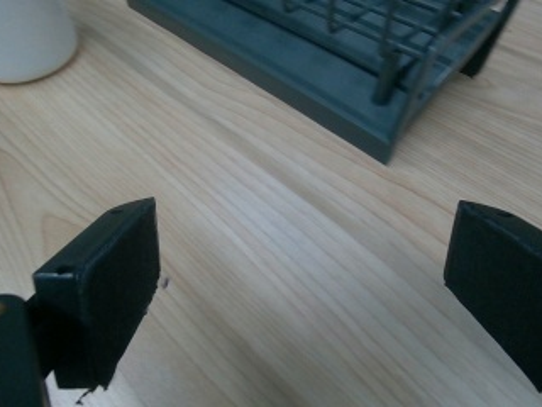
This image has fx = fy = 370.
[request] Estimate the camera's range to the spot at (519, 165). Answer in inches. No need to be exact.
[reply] Approximately 7 in
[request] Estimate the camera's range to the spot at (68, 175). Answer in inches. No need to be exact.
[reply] Approximately 7 in
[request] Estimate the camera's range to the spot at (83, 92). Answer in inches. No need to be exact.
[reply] Approximately 8 in
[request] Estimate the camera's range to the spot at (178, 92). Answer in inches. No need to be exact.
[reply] Approximately 8 in
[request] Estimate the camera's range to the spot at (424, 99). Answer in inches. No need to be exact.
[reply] Approximately 7 in
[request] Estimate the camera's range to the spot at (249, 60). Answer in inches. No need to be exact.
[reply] Approximately 8 in
